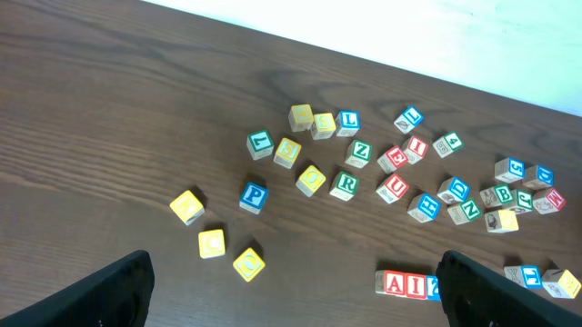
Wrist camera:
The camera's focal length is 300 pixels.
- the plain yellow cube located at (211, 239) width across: 1.2 inches.
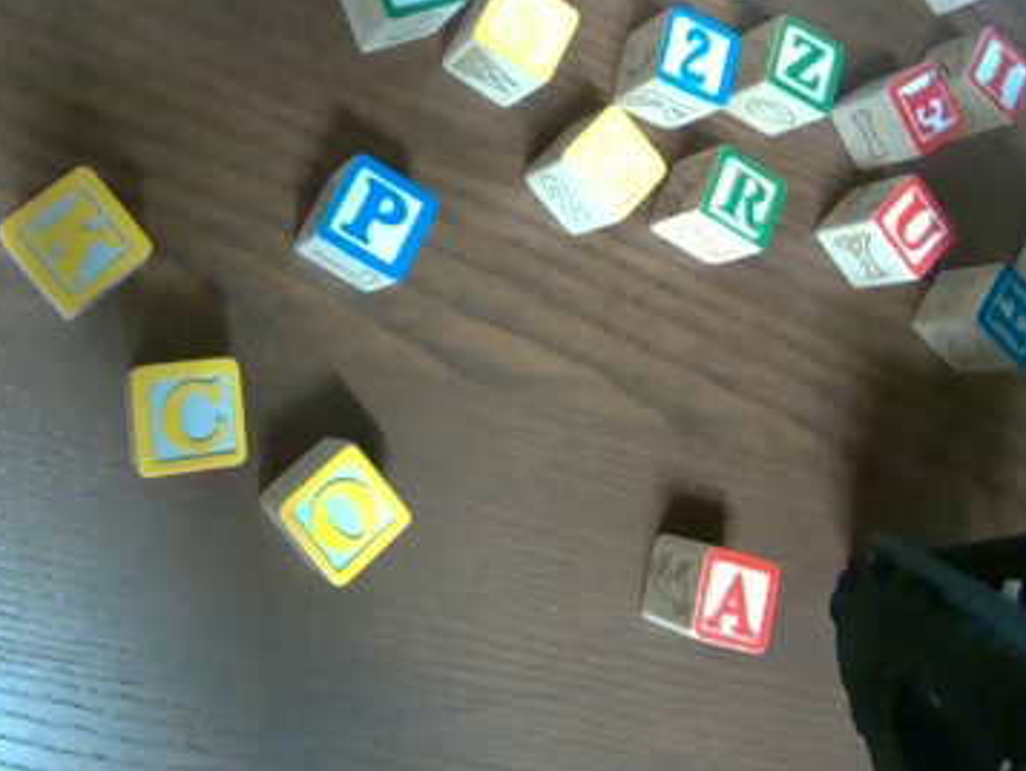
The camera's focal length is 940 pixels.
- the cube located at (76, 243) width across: 1.2 inches.
